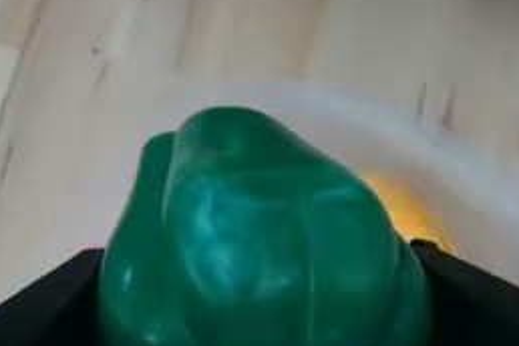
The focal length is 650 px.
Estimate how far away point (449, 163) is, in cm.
22.7
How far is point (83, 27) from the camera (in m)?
0.292
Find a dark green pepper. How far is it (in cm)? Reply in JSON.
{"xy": [260, 292], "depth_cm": 7.7}
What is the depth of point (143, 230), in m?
0.090
